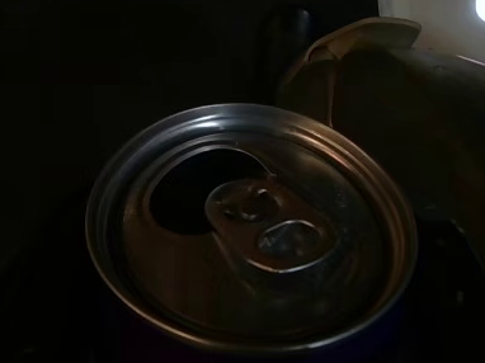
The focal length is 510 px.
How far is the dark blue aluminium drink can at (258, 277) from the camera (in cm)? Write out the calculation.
Physical size ≈ 4.2 cm
Edge pixels: (102, 277), (409, 277)
Size in pixels = 409 - 102 = 307 px
Depth = focal length · physical size / size in pixels = 510 · 4.2 / 307 = 7.0 cm
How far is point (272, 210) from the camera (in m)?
0.079
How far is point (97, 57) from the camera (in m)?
0.548
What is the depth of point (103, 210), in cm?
7.9
